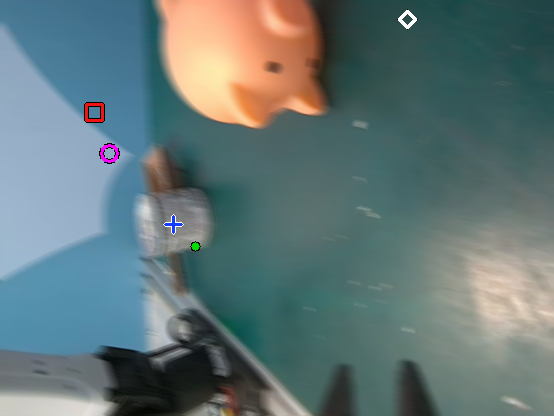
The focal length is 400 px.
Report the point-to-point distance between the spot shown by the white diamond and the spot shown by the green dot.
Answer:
37.9 cm.
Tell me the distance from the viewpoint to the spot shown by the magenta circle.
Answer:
72.1 cm.
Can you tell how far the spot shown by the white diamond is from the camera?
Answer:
23.5 cm.
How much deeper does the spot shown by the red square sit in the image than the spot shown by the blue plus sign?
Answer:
18.4 cm.
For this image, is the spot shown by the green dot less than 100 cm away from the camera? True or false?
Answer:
True.
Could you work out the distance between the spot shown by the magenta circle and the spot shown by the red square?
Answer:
6.5 cm.
